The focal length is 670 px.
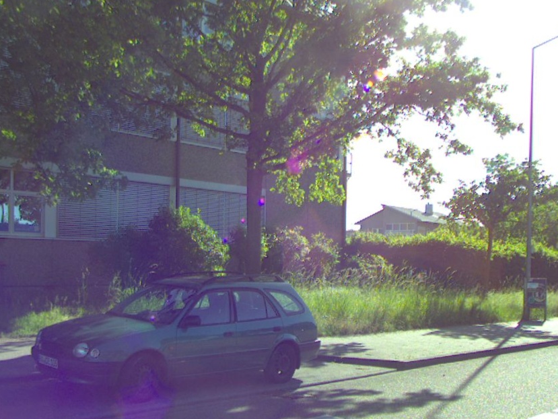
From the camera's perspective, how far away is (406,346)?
1295 centimetres

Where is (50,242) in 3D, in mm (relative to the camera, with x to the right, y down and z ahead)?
(-7465, 1026, 21109)

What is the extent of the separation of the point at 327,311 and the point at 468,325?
3948 mm

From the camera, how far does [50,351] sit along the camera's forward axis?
7488 mm

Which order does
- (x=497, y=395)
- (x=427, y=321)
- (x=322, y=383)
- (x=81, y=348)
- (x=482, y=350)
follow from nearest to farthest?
(x=81, y=348) < (x=497, y=395) < (x=322, y=383) < (x=482, y=350) < (x=427, y=321)

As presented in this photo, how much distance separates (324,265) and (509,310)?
25.9ft

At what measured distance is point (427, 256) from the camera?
2964 cm

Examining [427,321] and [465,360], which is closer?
[465,360]

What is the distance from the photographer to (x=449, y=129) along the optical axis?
17487 mm

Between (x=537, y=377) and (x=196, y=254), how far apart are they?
966 centimetres

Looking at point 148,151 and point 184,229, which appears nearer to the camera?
point 184,229

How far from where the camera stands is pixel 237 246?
22.9 meters

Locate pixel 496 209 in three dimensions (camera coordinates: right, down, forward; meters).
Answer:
(7.76, 0.08, 25.83)

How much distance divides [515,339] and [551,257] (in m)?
22.1

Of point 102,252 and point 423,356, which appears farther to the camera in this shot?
point 102,252

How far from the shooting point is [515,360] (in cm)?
1216

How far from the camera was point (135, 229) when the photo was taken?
20.3 metres

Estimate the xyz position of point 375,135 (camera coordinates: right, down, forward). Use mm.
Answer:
(2606, -1952, 19423)

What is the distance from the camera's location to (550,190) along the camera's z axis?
2456cm

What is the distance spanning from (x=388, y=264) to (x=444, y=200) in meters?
3.18

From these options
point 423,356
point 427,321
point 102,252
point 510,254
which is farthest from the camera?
point 510,254

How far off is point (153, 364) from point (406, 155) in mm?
13453

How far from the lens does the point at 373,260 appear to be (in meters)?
31.9
